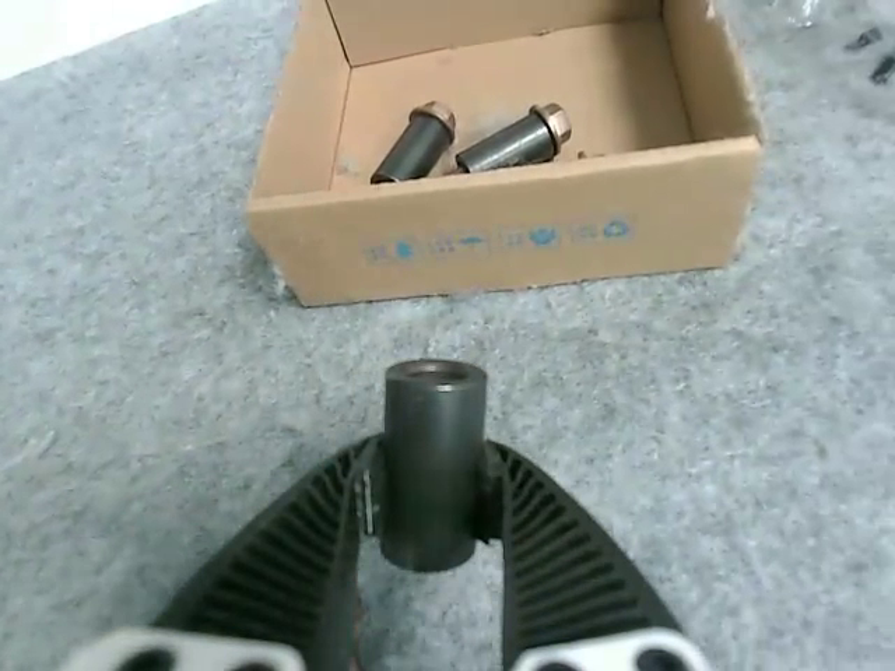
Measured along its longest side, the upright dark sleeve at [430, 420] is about 1.5 inches.
